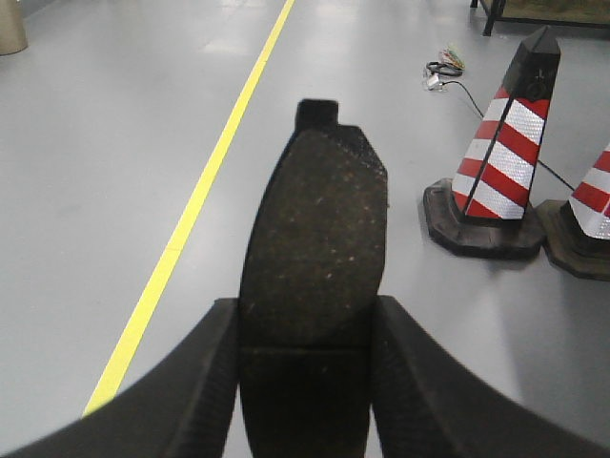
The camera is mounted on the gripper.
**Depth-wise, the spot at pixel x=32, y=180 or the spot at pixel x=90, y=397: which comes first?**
It looks like the spot at pixel x=90, y=397 is nearer.

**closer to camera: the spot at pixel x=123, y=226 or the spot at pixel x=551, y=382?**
the spot at pixel x=551, y=382

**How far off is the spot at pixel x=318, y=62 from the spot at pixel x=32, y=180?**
It's about 5.4 feet.

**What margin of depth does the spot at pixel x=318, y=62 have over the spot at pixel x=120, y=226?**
Roughly 3.7 feet farther from the camera.

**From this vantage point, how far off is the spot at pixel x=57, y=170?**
That's 6.1 feet.

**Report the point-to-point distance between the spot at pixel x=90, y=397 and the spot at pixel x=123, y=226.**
Approximately 2.1 feet.

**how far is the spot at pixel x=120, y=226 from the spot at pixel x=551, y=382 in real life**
Estimated: 4.5 feet.

